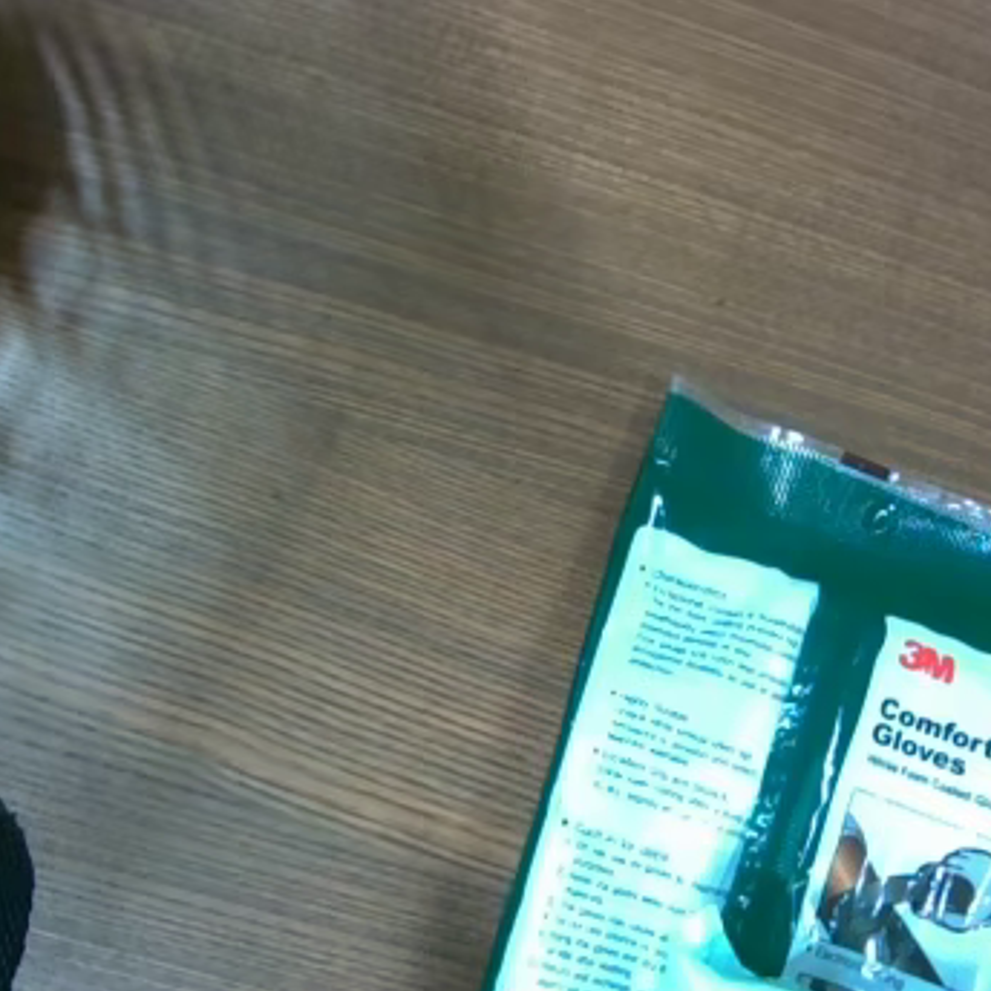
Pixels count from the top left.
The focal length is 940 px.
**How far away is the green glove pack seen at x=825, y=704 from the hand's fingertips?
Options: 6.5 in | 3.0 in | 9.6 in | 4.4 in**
6.5 in

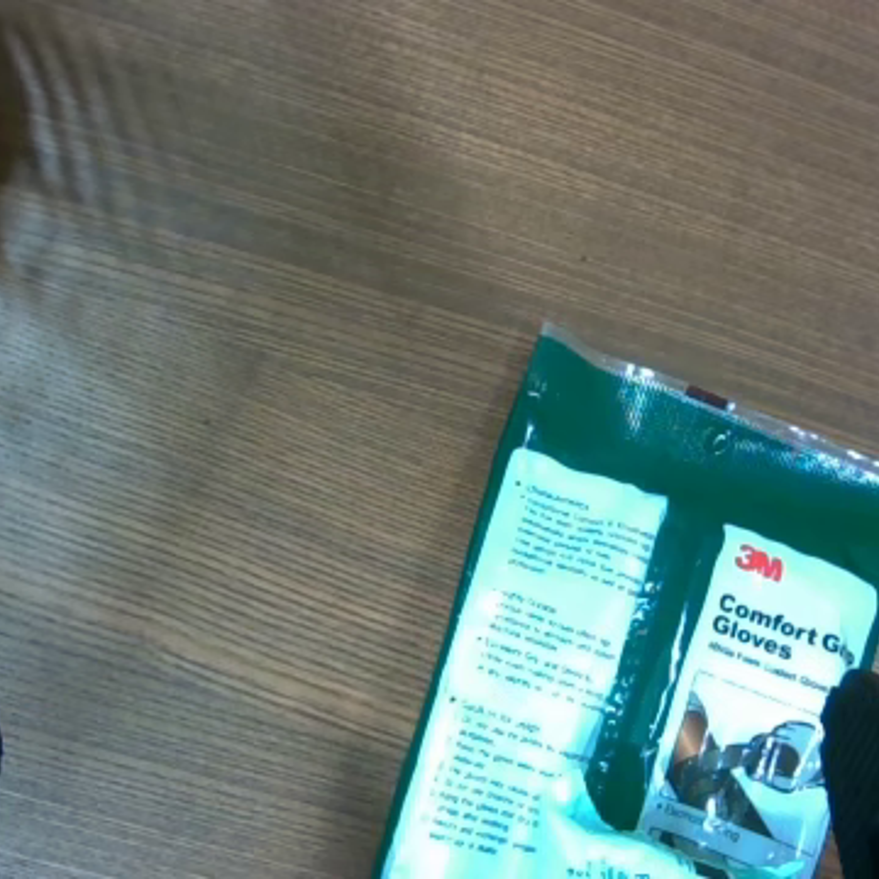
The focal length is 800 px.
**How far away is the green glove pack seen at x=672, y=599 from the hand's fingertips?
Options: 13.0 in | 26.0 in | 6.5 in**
6.5 in

